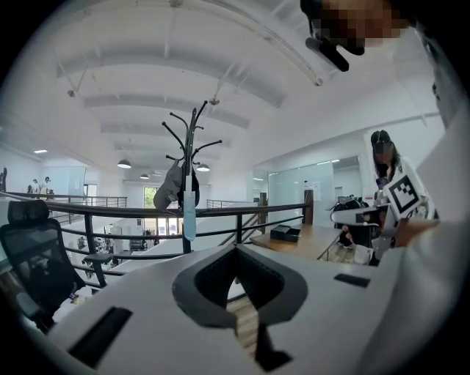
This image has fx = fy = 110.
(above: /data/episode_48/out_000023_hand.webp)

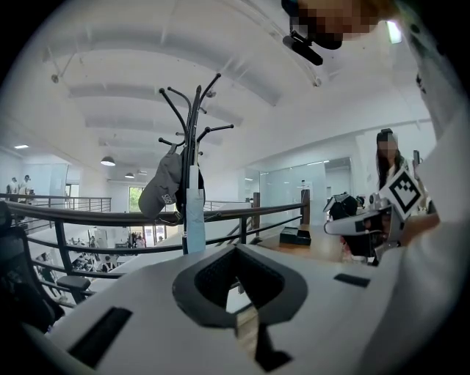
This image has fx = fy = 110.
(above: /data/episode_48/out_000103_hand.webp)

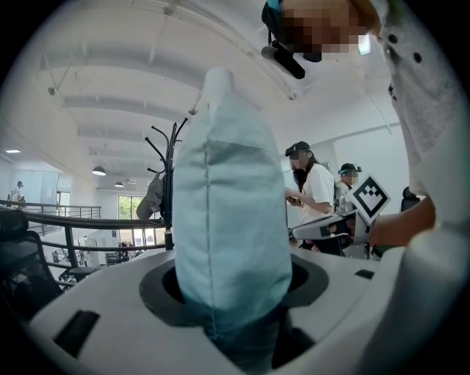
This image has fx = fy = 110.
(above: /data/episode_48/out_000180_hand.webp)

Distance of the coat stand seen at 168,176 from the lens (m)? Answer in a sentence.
The depth of the coat stand seen at 168,176 is 0.65 meters.
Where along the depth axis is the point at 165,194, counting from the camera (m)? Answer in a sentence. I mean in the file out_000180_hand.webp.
The point at 165,194 has a depth from the camera of 0.63 meters.
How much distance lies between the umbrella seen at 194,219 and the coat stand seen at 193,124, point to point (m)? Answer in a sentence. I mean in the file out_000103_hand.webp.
The direct distance between the umbrella seen at 194,219 and the coat stand seen at 193,124 works out to 0.41 meters.
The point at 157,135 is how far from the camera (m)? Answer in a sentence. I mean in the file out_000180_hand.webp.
The distance from the camera to the point at 157,135 is 3.39 meters.
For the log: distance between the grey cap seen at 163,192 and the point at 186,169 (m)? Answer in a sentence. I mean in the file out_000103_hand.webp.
The direct distance between the grey cap seen at 163,192 and the point at 186,169 works out to 0.13 meters.
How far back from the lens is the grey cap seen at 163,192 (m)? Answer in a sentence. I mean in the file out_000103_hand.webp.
The estimated depth of the grey cap seen at 163,192 from the camera is 0.35 meters.
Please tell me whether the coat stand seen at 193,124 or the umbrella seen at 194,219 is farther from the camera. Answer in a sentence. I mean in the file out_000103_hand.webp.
Of the coat stand seen at 193,124 and the umbrella seen at 194,219, the one sitting further away is the coat stand.
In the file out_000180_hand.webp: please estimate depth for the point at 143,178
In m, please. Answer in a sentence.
The distance between the lens and the point at 143,178 is 4.99 meters.
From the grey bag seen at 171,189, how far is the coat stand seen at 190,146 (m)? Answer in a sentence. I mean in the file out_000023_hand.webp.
The Euclidean distance from the grey bag seen at 171,189 to the coat stand seen at 190,146 measures 0.29 meters.
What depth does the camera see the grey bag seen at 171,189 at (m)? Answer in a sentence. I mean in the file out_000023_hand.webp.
From where the picture was taken, the grey bag seen at 171,189 is about 0.55 meters away.
